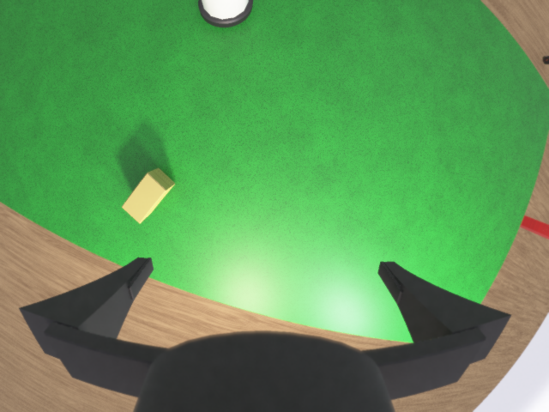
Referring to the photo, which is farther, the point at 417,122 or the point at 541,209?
the point at 541,209

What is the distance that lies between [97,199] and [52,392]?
248.1cm

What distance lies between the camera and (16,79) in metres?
0.32

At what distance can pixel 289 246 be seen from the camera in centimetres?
47.8

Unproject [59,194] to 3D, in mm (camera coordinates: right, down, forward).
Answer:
(-408, -22, 394)

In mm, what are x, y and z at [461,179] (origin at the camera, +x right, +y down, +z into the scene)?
(420, -59, 496)

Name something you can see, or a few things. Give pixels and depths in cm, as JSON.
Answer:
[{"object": "block", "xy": [147, 194], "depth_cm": 36.3}]

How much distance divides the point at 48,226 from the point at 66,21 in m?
0.41

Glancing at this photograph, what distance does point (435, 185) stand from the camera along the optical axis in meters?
0.49

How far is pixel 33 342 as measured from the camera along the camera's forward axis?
3.941 feet

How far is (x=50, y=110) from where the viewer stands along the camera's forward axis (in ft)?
1.16

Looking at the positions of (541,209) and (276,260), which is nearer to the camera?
(276,260)

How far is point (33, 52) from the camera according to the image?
1.023 ft

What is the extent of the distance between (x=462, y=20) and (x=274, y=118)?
0.52 metres

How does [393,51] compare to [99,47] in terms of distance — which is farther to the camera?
[393,51]

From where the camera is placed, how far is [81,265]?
3.686 ft

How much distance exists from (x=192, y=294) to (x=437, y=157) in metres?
1.19

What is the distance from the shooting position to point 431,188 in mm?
489
